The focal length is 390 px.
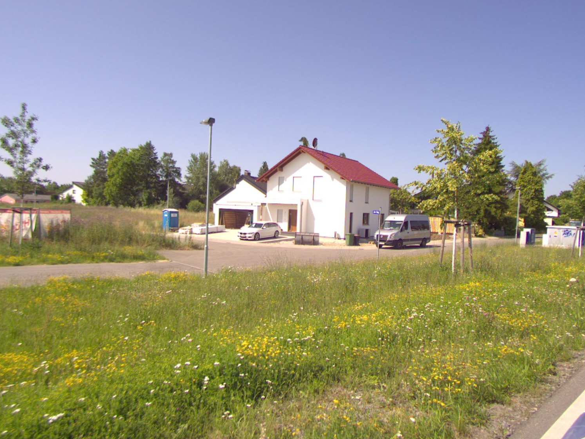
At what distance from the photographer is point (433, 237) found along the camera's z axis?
42.9m

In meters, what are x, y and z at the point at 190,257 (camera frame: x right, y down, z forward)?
(-4.84, 1.72, 18.45)

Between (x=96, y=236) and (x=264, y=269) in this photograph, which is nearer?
(x=264, y=269)

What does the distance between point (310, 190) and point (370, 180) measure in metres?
5.61

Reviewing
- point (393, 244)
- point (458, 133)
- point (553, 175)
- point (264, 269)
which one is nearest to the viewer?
point (458, 133)

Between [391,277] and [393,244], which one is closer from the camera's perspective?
[391,277]

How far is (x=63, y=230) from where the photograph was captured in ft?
63.4

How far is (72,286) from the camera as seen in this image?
9.65 m

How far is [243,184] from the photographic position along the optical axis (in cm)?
7359

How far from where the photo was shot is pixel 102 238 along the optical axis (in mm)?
20274

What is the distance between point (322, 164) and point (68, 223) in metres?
22.0

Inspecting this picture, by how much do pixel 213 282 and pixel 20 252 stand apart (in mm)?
9216

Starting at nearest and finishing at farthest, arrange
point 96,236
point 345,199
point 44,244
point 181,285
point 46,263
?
point 181,285 → point 46,263 → point 44,244 → point 96,236 → point 345,199

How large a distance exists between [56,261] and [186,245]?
373 inches

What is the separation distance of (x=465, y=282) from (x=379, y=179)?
1302 inches

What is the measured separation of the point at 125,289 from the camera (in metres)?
9.55

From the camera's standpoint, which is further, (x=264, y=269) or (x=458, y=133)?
(x=264, y=269)

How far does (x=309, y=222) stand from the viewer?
36.7 metres

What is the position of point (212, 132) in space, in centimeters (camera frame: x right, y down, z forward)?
(-257, -270, 1247)

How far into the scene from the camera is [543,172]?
6587 centimetres

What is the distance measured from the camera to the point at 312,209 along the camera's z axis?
36477 mm

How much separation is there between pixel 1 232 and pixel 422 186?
62.9 ft

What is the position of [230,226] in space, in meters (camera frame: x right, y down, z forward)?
(-6.81, 0.78, 42.50)
